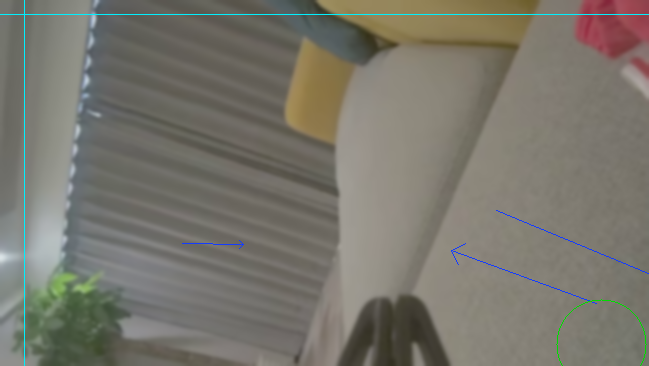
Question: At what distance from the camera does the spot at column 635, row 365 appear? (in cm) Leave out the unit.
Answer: 16

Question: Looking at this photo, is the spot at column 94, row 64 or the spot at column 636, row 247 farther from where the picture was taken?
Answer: spot at column 94, row 64

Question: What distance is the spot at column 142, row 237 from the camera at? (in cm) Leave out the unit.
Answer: 422

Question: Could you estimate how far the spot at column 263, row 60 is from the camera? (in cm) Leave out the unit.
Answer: 387

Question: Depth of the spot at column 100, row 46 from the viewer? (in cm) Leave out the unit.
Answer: 390

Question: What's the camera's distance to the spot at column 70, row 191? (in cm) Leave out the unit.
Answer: 414

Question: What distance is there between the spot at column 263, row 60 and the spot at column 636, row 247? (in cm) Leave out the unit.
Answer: 383

